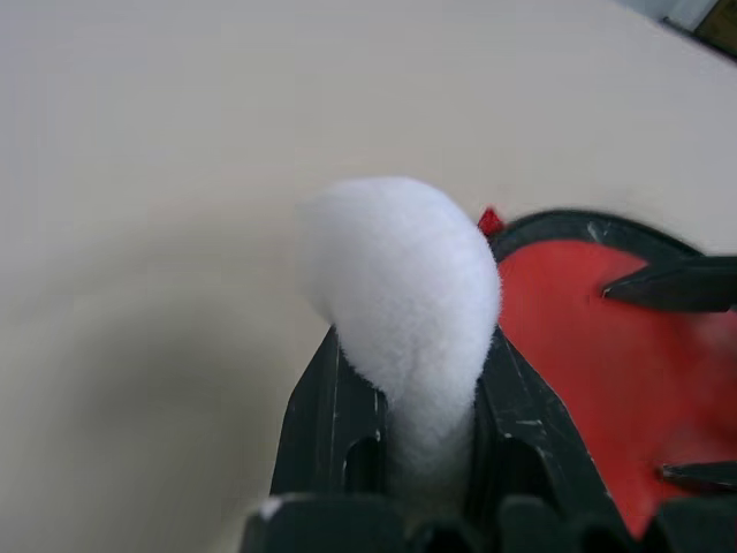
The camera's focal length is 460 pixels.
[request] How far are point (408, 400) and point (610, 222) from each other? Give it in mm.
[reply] ~207 mm
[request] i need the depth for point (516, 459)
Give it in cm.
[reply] ~5.8 cm
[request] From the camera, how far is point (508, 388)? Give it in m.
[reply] ~0.063 m
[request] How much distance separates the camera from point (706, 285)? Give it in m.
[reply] ~0.180 m
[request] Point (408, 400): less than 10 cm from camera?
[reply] Yes
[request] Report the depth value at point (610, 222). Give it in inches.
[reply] ~8.9 in
